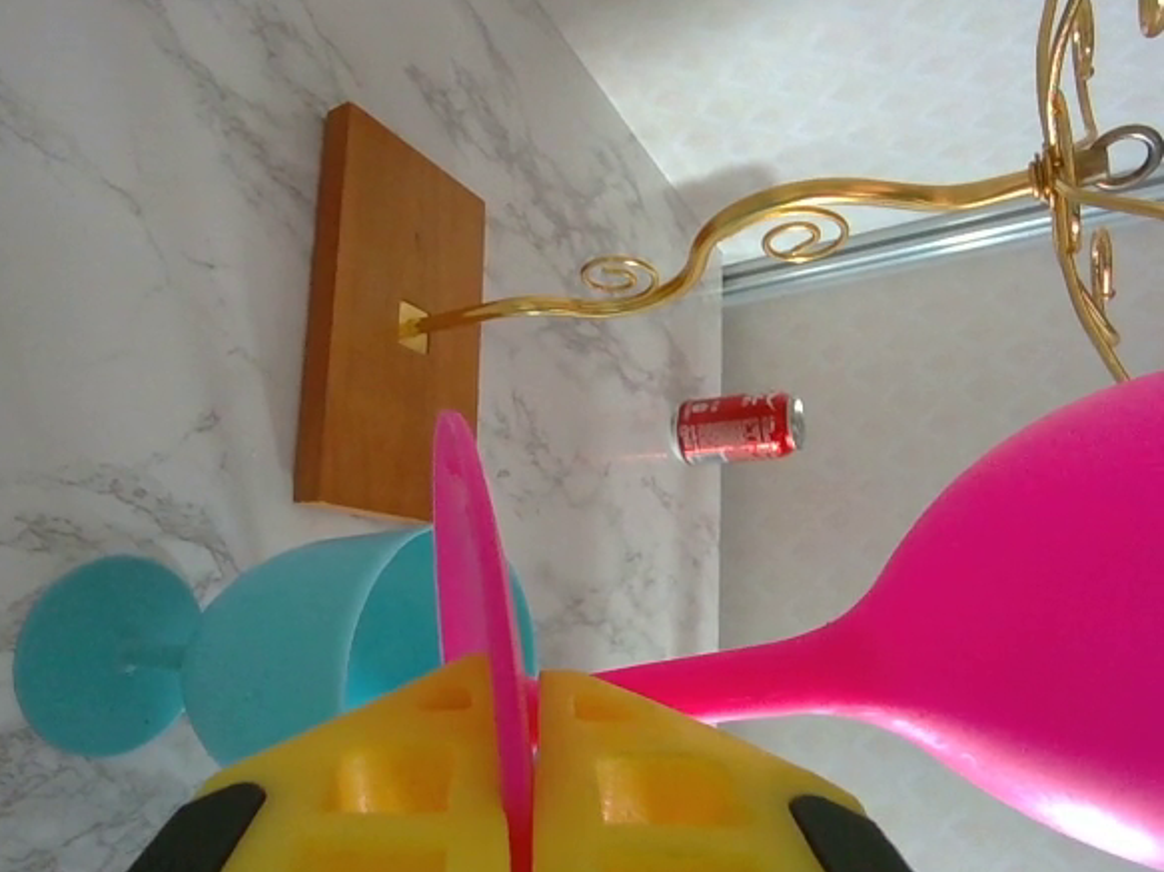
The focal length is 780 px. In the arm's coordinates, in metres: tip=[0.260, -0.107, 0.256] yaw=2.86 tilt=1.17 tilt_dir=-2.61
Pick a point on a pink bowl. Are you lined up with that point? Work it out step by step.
Pink bowl: at (1043, 629)
Spot straight below the gripper: left of the image
Offset right in the image: about 0.028 m
Offset up in the image: about 0.009 m
Image right, in the arm's axes = (cos(yaw), sin(yaw)) = (cos(2.86), sin(2.86)) = (-0.961, 0.278)
Image up, in the arm's axes = (-sin(yaw), cos(yaw)) = (-0.278, -0.961)
Move = offset right * image right + offset up * image up = 0.028 * (-0.961, 0.278) + 0.009 * (-0.278, -0.961) = (-0.029, -0.001) m
Target = tip + move = (0.260, -0.107) + (-0.029, -0.001) = (0.231, -0.108) m
Distance to move = sqrt((-0.029)^2 + (-0.001)^2) = 0.029 m
Lined up (within 0.02 m)? 0.029 >= 0.02, so no
